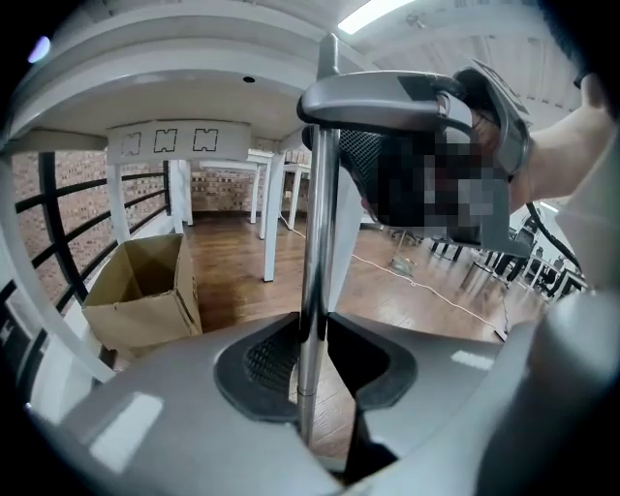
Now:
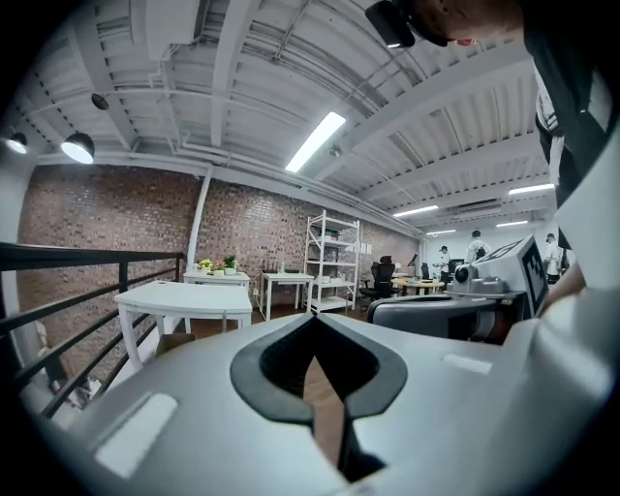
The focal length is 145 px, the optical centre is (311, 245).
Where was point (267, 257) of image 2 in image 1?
hidden
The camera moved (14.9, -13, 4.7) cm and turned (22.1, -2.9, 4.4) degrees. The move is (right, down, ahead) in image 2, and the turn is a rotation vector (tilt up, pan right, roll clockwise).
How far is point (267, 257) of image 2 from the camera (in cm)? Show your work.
In image 1: hidden, so can't triangulate
Depth ≈ 238.5 cm
